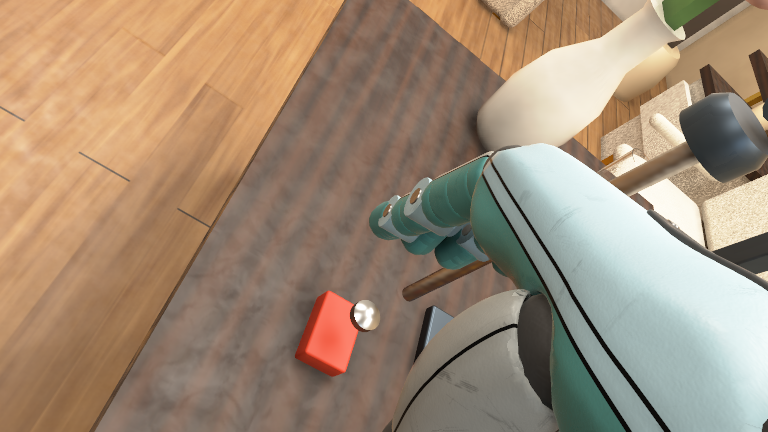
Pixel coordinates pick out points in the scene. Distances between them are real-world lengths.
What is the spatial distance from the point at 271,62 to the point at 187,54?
30.2 centimetres

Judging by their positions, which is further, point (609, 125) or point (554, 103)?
point (609, 125)

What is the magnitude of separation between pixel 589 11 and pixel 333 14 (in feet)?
8.476

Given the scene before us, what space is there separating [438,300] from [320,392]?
255 mm

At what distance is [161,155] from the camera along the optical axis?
1486 millimetres

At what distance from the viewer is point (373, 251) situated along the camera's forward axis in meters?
0.786

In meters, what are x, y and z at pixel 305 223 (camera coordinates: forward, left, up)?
(0.737, 0.111, -0.011)

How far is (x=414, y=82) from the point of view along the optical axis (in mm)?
1021

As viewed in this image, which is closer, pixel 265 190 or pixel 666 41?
pixel 265 190

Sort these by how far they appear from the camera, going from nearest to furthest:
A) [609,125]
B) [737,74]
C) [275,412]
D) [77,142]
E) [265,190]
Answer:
[275,412] < [265,190] < [77,142] < [609,125] < [737,74]

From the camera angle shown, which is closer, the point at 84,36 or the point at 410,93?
the point at 410,93

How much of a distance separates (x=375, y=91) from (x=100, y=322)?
854mm

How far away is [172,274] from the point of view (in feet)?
4.479

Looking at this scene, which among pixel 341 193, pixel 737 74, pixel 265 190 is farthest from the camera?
pixel 737 74

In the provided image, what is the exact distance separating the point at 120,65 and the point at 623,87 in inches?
121.38

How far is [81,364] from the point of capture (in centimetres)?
116.9

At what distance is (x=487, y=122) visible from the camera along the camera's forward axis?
1.026 meters

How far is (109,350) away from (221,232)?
76.0 cm

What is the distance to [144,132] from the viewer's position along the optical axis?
1485mm

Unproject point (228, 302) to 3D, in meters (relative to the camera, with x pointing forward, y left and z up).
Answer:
(0.626, 0.187, -0.104)

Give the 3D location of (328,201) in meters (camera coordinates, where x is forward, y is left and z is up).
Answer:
(0.777, 0.083, 0.022)

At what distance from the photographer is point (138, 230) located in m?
1.362

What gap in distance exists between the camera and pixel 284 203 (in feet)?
2.397
